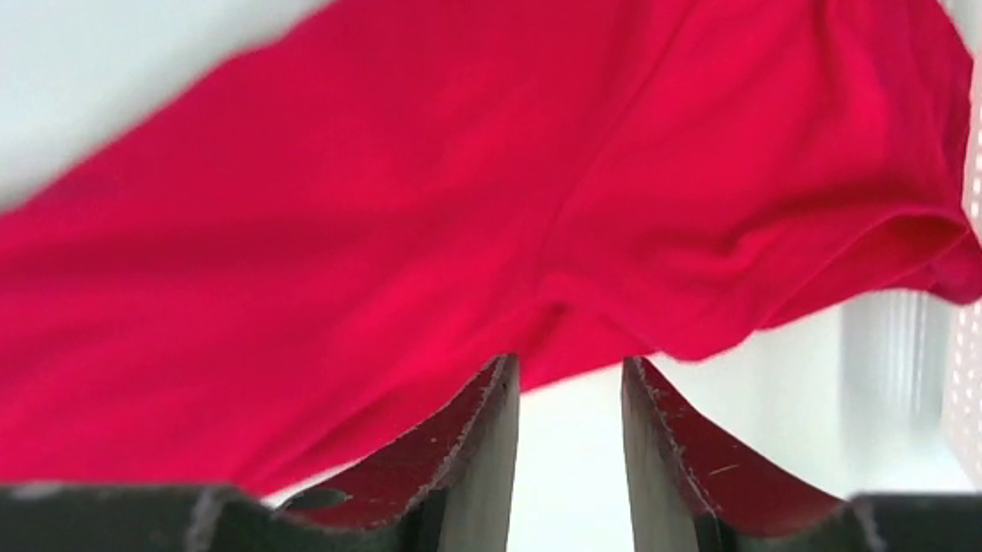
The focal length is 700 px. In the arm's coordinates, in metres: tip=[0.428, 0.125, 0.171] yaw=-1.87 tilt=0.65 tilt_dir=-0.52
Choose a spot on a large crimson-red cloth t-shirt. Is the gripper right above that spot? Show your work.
Large crimson-red cloth t-shirt: pixel (643, 109)
Spot straight below the gripper: (517, 248)
Error right in the picture ≈ 0.051 m
Error up in the picture ≈ 0.055 m
Picture right, in the arm's axes = (cos(yaw), sin(yaw)) = (cos(-1.87), sin(-1.87)) = (-0.295, -0.956)
Picture up, in the arm's axes = (-sin(yaw), cos(yaw)) = (0.956, -0.295)
Move = error right × picture right + error up × picture up = 0.051 × (-0.295, -0.956) + 0.055 × (0.956, -0.295) = (0.038, -0.065) m
New position = tip + move = (0.428, 0.125) + (0.038, -0.065) = (0.466, 0.060) m
Length of the move = √(0.038² + (-0.065)²) = 0.075 m
Lined up (within 0.02 m)? 0.075 ≥ 0.02, so no
